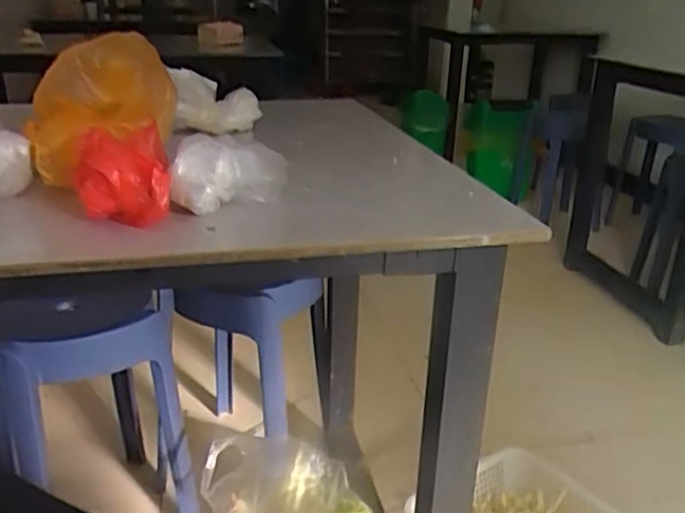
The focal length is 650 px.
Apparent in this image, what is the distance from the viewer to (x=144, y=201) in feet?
1.66

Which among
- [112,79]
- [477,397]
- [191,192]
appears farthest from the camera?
[477,397]

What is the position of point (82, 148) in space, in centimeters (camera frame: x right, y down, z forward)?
(-20.0, -8.4, 50.5)

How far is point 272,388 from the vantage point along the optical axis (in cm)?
108.8

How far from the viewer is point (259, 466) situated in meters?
1.08

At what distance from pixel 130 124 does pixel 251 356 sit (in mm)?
1078

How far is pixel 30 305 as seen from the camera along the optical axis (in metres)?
0.98

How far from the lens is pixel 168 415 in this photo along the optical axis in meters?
1.04

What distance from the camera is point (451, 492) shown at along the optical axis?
760 millimetres

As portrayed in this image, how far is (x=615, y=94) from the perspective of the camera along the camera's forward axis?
6.940 ft

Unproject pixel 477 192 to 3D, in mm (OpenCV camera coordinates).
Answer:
(132, -62, 639)

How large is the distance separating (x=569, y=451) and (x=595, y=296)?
68.2 centimetres

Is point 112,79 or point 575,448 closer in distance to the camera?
point 112,79

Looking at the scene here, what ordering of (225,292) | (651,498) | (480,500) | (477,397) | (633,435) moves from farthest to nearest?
(633,435)
(651,498)
(480,500)
(225,292)
(477,397)

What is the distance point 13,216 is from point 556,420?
1.21 metres

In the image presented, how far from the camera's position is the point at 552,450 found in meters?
1.38

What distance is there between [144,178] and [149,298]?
509 mm

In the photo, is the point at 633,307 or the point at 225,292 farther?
the point at 633,307

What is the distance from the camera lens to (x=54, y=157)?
21.71 inches

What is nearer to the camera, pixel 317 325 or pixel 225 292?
pixel 225 292

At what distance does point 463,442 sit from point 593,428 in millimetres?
877

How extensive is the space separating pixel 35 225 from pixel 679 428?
145.7 centimetres

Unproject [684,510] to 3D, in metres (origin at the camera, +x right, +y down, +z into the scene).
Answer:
(0.687, 0.511, 1.316)
